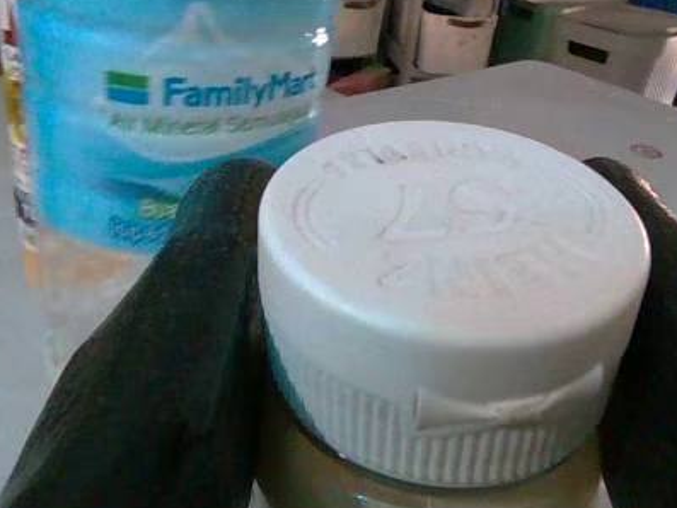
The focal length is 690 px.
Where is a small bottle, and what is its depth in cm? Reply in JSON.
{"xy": [452, 268], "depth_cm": 5.9}
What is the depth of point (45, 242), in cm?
13.9
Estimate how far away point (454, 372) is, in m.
0.054
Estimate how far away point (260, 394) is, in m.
0.066
